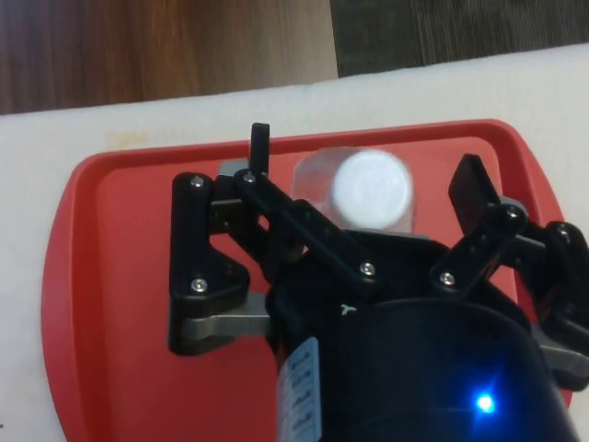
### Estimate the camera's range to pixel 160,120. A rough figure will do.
about 45 centimetres

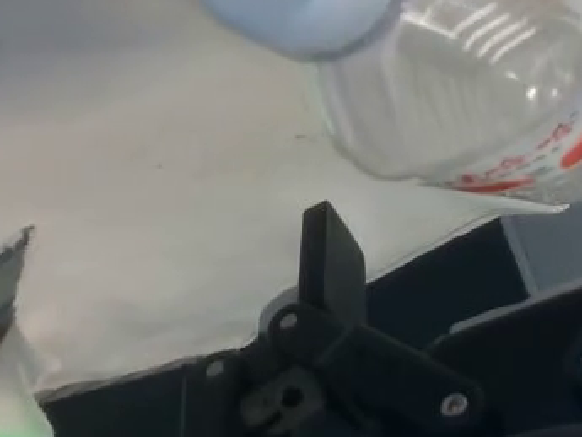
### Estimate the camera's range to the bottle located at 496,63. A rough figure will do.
about 19 centimetres

